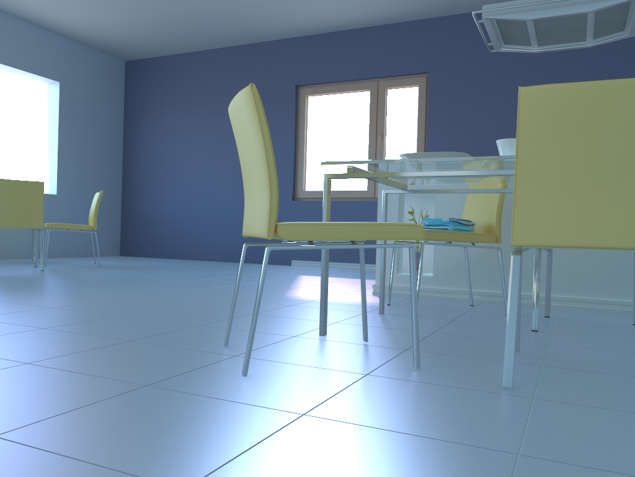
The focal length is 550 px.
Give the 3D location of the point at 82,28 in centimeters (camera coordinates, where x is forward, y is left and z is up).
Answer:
(594, 254, 227)

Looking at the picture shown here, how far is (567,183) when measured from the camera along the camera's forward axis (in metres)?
1.25

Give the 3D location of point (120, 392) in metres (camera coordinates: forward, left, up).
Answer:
(1.16, 0.41, -0.32)

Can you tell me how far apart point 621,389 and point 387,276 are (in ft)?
6.52

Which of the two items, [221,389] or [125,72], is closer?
[221,389]

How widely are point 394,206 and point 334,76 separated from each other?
9.85 ft

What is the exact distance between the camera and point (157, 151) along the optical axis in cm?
683

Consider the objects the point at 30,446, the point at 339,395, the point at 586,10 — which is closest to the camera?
the point at 30,446

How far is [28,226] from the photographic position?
4269mm

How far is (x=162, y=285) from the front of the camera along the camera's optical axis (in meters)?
3.46

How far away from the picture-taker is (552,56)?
492 centimetres

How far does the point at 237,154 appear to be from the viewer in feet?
20.8

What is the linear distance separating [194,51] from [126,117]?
127cm

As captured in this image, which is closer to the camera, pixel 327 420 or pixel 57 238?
pixel 327 420

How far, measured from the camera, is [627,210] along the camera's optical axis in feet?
3.97

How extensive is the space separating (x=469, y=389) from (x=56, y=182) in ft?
19.7

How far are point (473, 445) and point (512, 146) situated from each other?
1138 millimetres

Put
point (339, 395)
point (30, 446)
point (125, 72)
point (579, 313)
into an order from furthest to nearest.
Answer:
point (125, 72) > point (579, 313) > point (339, 395) > point (30, 446)

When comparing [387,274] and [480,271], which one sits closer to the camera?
[480,271]

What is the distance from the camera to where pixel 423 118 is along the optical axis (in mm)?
5451

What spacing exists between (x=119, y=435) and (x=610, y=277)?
258 cm

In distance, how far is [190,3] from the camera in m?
5.21

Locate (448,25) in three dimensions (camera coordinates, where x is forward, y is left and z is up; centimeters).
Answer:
(531, -126, 206)
